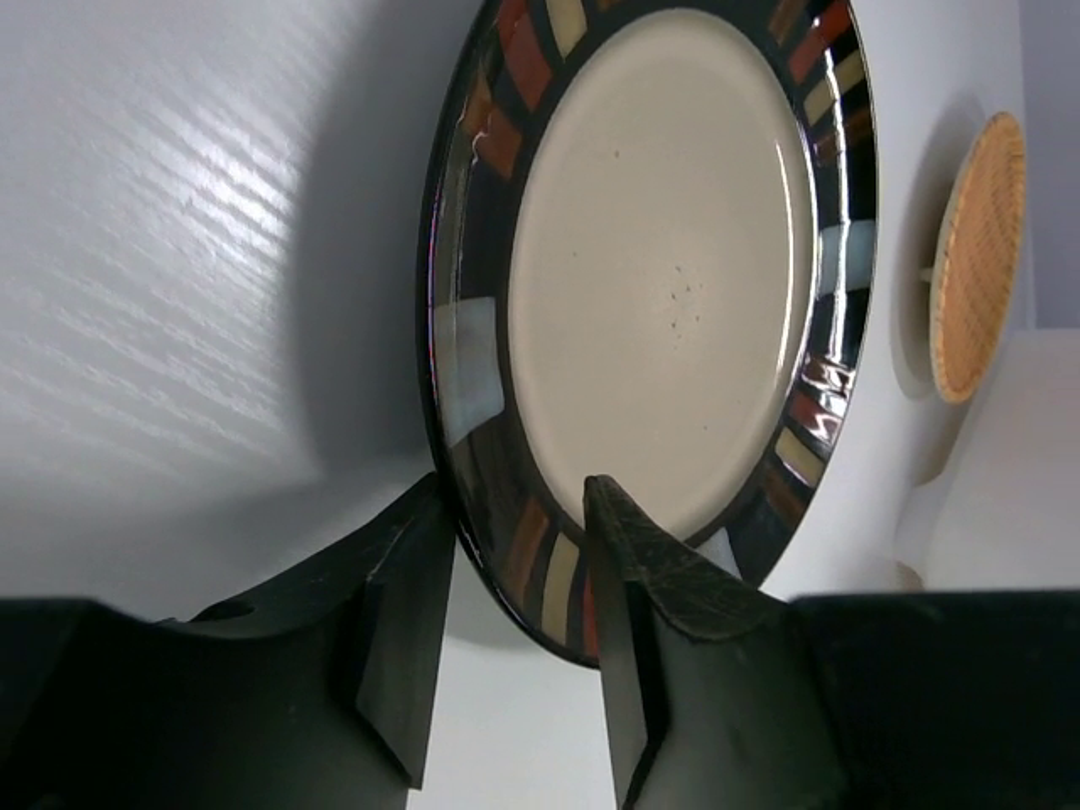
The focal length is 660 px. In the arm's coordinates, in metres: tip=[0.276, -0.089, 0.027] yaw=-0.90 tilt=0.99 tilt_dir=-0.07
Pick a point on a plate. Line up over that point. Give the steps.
Plate: pixel (667, 287)
Where the gripper would land: (510, 483)
Gap right in the image ≈ 0.069 m
Gap up in the image ≈ 0.042 m
Image right, in the arm's axes = (cos(yaw), sin(yaw)) = (cos(-0.90), sin(-0.90)) = (0.622, -0.783)
Image up, in the arm's axes = (-sin(yaw), cos(yaw)) = (0.783, 0.622)
Move = gap right * image right + gap up * image up = 0.069 * (0.622, -0.783) + 0.042 * (0.783, 0.622) = (0.076, -0.028) m
Target = tip + move = (0.276, -0.089) + (0.076, -0.028) = (0.352, -0.117) m
Length of the move = sqrt(0.076^2 + (-0.028)^2) = 0.081 m
Already lined up (within 0.02 m)? 0.081 >= 0.02, so no
